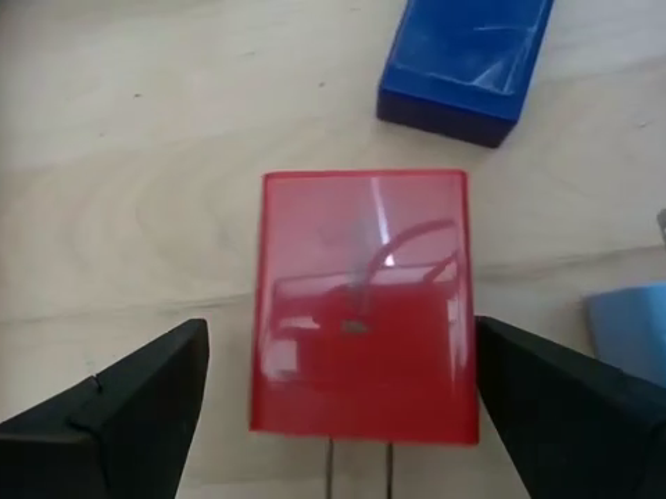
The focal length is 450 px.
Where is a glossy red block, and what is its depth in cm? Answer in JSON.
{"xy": [365, 333], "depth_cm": 10.4}
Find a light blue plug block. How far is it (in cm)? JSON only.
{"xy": [661, 325], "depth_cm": 9.3}
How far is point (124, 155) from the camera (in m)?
0.148
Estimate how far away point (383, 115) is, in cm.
13.2
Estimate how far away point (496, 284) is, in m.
0.122
